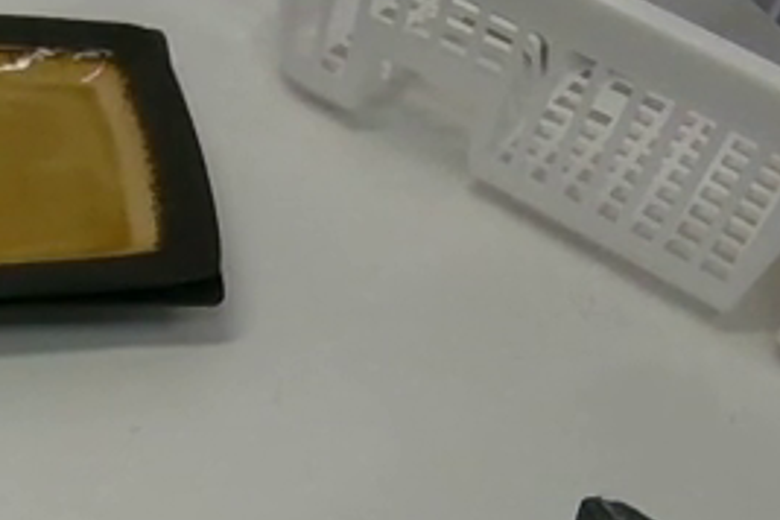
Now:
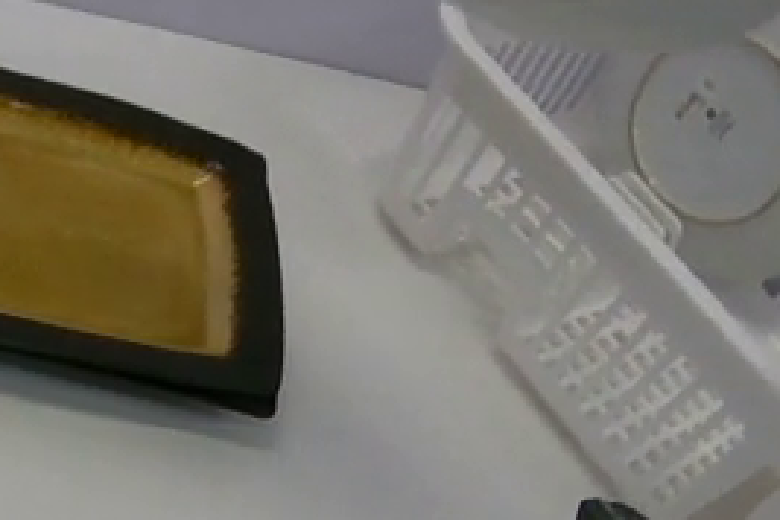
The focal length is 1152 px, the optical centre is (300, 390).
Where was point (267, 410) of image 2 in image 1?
[216, 295]
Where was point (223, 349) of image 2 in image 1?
[152, 243]
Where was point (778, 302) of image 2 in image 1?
out of view
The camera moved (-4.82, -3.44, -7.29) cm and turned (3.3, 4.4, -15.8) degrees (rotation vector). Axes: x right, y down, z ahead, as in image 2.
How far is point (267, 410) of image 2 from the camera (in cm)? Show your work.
In image 1: (216, 295)
Lens distortion: small
Without the rotation = (216, 295) rotated by (-3.3, -4.4, 15.8) degrees = (148, 329)
Shift in x = 148 - 267 = -119 px
Pixels from centre = 148 - 300 = -152 px
Depth = (focal length * move right - pixels from centre * move ahead) / shift = (1152 * (-4.82) - (-152) * (-7.29)) / (-119) = (-5552.64 - 1108.08) / (-119) = -6660.72 / (-119) = 56.0 cm
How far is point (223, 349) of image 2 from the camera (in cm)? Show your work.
In image 1: (152, 243)
Lens distortion: small
Without the rotation = (152, 243) rotated by (-3.3, -4.4, 15.8) degrees = (100, 261)
Shift in x = 100 - 223 = -123 px
Pixels from centre = 100 - 300 = -200 px
Depth = (focal length * move right - pixels from centre * move ahead) / shift = (1152 * (-4.82) - (-200) * (-7.29)) / (-123) = (-5552.64 - 1458) / (-123) = -7010.64 / (-123) = 57.0 cm
